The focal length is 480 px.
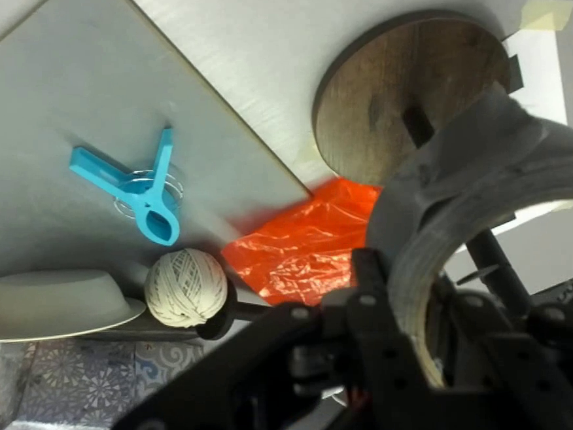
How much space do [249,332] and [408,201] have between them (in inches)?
2.59

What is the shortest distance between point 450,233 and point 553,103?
1.262ft

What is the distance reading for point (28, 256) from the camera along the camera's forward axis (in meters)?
0.48

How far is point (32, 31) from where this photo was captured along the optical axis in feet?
1.04

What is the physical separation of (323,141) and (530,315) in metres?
0.31

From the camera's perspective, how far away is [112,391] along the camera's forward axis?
0.51 metres

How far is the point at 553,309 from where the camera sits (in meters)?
0.12

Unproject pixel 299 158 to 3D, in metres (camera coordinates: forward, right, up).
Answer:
(0.442, 0.012, 0.052)

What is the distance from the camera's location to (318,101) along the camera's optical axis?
0.39 meters

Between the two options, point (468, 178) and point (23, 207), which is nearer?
point (468, 178)

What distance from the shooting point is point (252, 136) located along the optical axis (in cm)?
41.2

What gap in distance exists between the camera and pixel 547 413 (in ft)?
0.25

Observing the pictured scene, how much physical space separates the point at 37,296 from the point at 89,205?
89 mm

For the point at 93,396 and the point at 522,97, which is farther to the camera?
the point at 93,396

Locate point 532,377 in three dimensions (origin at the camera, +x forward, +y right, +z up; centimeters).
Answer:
(8.9, 4.7, -3.1)

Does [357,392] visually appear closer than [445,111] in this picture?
Yes

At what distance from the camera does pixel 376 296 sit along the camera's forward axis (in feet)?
0.42
